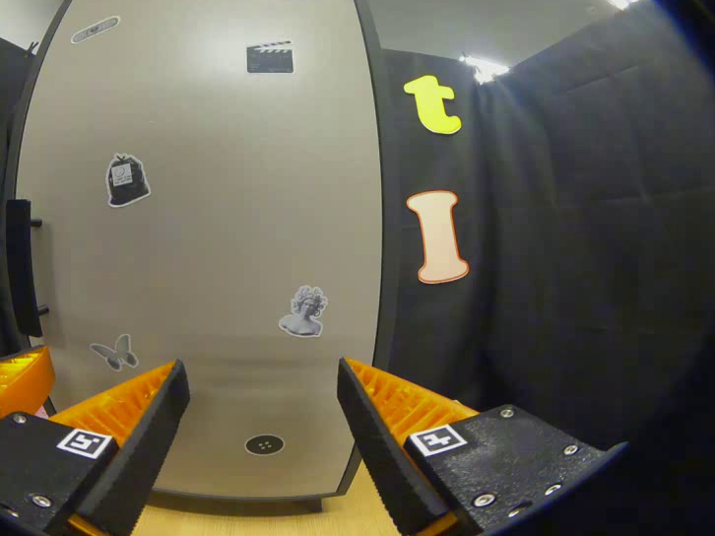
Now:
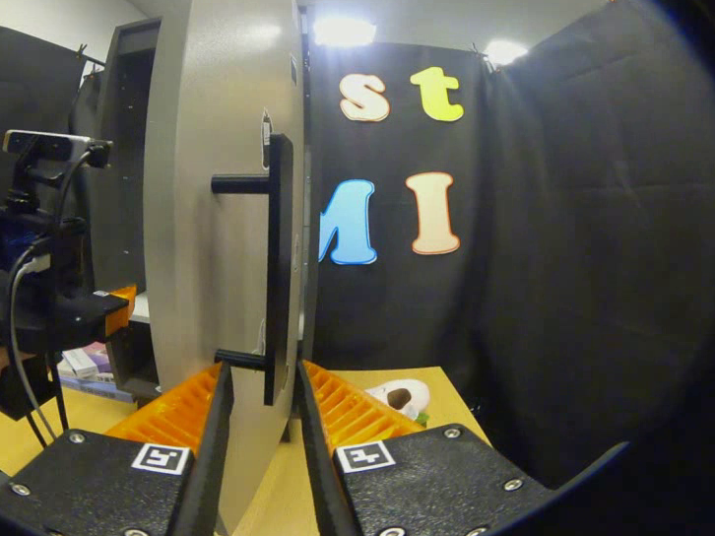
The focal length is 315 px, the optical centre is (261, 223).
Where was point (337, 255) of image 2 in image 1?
hidden
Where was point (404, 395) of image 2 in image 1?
hidden
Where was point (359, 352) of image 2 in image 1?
hidden
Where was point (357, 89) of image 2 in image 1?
hidden
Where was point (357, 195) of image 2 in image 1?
hidden
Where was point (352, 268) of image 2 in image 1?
hidden
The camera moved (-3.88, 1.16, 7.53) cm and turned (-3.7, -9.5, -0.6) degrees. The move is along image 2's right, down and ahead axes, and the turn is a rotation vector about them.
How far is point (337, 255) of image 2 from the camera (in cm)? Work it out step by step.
Match in image 1: hidden, so can't triangulate
Estimated depth ≈ 97.2 cm
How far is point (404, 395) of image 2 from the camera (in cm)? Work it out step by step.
Match in image 1: hidden, so can't triangulate
Estimated depth ≈ 54.2 cm
